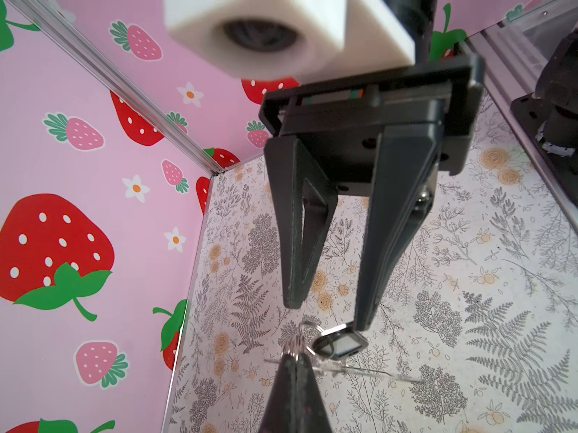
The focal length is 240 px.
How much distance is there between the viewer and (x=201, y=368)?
1.631 ft

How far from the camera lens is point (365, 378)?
34.7cm

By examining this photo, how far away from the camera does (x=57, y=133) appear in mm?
490

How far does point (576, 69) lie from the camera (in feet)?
0.87

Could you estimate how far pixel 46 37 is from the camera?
1.703ft

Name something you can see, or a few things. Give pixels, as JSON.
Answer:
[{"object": "key", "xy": [343, 343]}]

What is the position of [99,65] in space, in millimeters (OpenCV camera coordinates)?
(-423, -316, 571)

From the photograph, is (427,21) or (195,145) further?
(195,145)

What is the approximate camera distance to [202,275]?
24.45 inches

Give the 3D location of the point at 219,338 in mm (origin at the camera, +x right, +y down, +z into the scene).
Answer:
(-146, 243, 507)

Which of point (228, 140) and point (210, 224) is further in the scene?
point (228, 140)

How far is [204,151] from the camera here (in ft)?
2.62

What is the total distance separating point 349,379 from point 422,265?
0.659 ft

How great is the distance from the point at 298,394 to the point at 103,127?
27.43 inches

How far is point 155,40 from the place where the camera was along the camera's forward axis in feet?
1.79

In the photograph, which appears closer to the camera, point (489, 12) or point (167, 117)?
point (489, 12)

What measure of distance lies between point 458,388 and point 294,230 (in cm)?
34.1

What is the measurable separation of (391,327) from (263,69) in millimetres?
388
